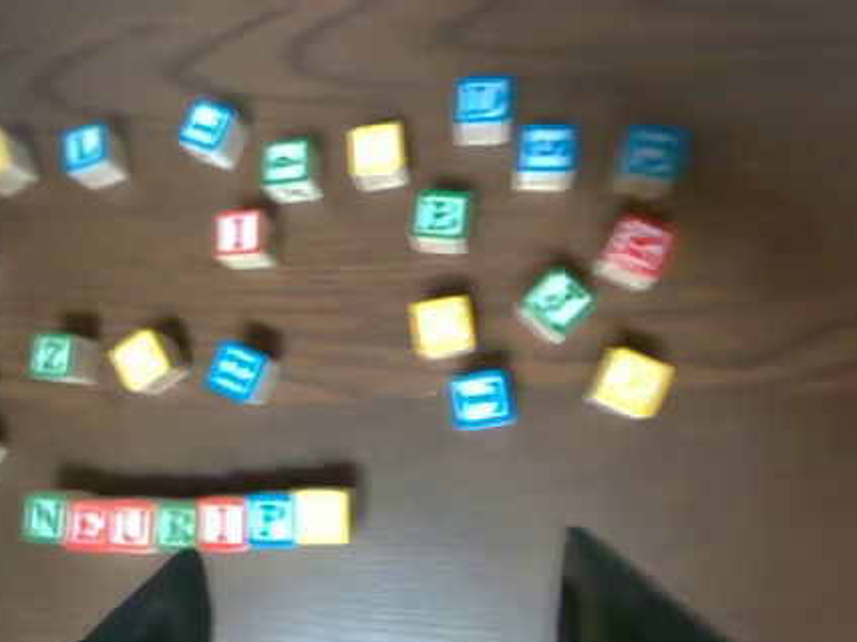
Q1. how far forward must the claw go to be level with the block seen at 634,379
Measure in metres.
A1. About 0.248 m, forward only.

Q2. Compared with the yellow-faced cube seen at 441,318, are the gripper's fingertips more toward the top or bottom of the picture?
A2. The gripper's fingertips are nearer the bottom of the picture than the yellow-faced cube seen at 441,318.

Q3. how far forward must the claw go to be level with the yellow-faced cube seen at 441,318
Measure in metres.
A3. About 0.285 m, forward only.

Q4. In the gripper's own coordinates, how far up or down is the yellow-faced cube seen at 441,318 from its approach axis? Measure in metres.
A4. Go 0.068 m down.

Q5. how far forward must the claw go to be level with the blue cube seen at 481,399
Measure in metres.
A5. About 0.256 m, forward only.

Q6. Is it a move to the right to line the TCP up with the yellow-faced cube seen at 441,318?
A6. yes

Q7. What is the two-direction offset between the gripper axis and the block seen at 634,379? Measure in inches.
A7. Aligning the claw with the block seen at 634,379 in the tool frame takes 5.7 in to the right and 3.5 in down.

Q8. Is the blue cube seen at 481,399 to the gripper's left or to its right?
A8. Hmm, right.

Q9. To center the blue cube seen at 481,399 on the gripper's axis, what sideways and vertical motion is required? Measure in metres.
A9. Move the gripper 0.064 m to the right and 0.106 m down.

